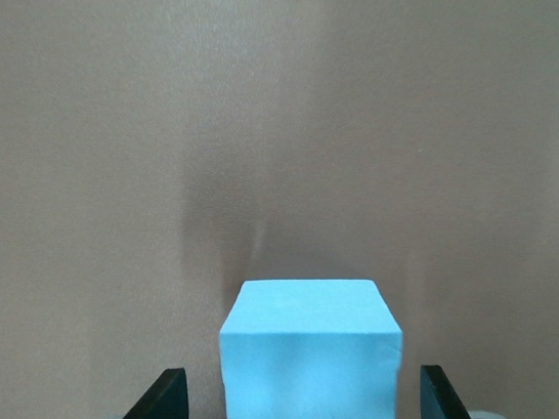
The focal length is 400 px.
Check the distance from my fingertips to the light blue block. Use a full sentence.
The gap between the jaw tips and the light blue block is about 4.4 cm.

